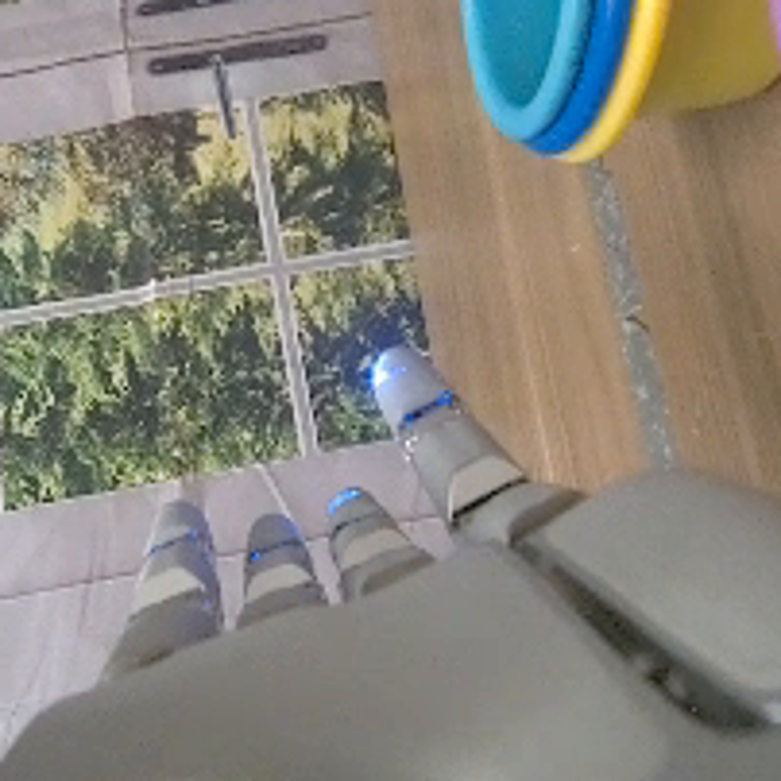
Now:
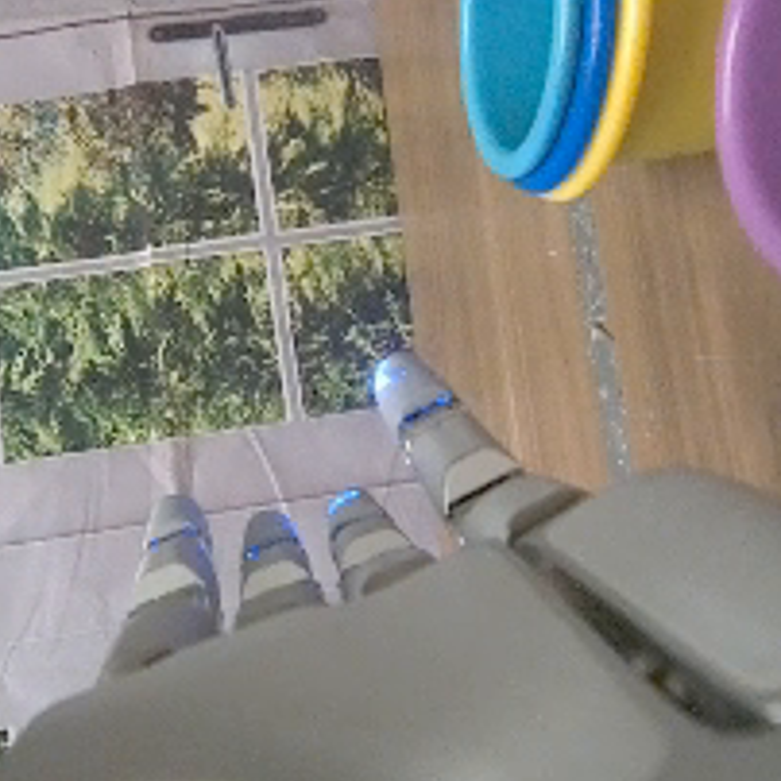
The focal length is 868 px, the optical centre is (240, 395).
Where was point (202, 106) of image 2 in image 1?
[204, 136]
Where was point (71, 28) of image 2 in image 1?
[68, 66]
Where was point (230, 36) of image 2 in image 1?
[229, 66]
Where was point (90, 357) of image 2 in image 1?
[93, 397]
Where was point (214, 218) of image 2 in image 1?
[218, 249]
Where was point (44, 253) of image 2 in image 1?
[44, 292]
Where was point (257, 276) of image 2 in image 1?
[264, 306]
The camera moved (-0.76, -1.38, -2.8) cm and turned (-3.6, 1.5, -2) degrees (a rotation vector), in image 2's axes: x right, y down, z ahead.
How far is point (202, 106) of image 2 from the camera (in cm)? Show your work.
Same point in image 1: (204, 136)
Lens distortion: small, but non-square pixels can throw off triangulation
Depth by eye ≈ 61.6 cm
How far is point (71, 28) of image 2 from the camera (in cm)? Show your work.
Same point in image 1: (68, 66)
Lens distortion: small, but non-square pixels can throw off triangulation
Depth by eye ≈ 62.6 cm
